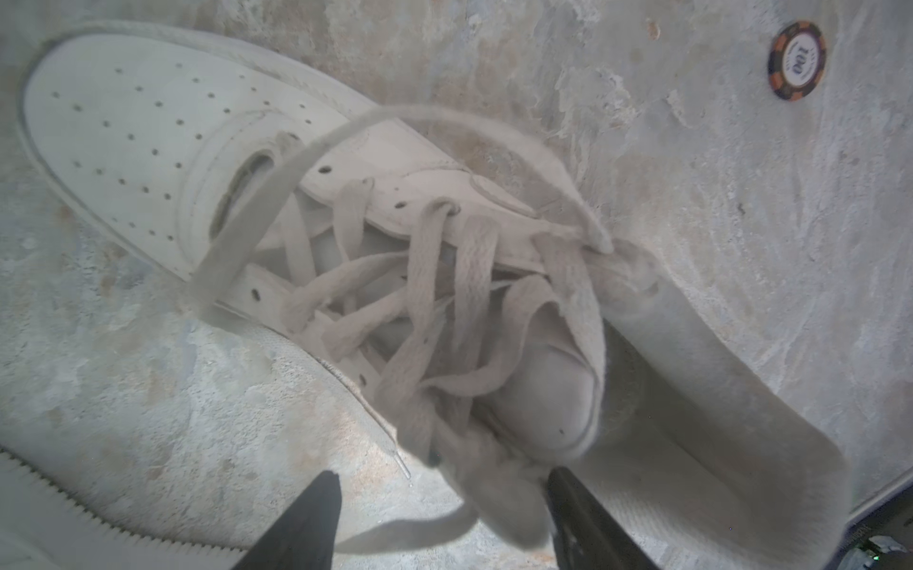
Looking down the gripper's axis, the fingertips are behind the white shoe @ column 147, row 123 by 0.068 m.
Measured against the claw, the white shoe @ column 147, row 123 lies left.
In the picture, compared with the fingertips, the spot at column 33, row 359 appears higher.
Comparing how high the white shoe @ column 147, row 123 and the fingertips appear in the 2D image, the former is higher.
